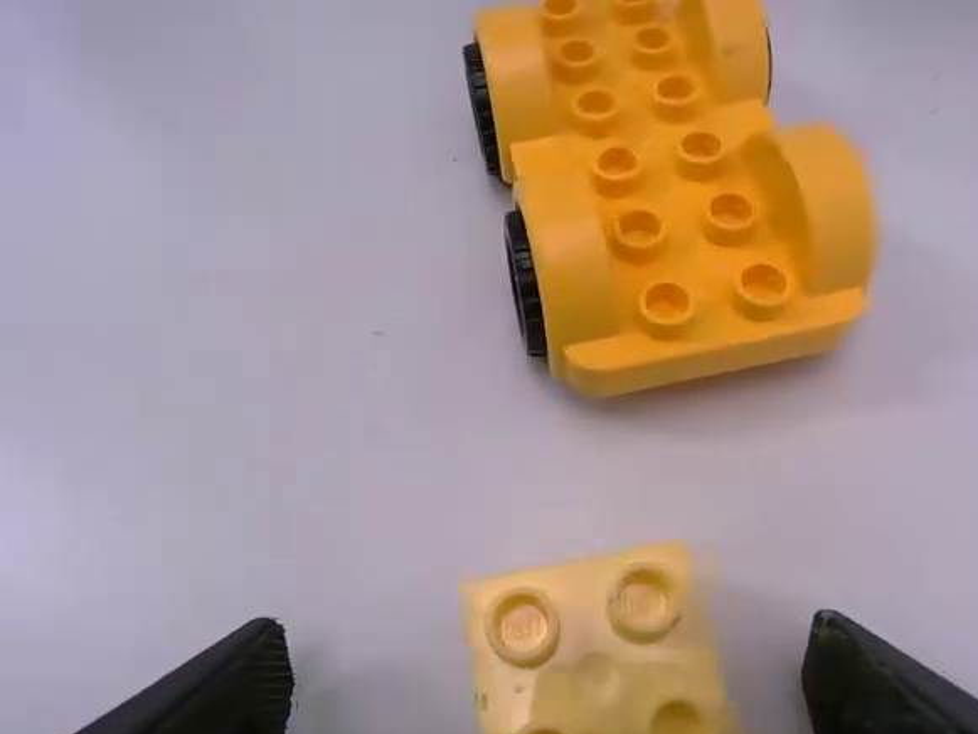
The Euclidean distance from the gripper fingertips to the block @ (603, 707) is 1.4 cm.
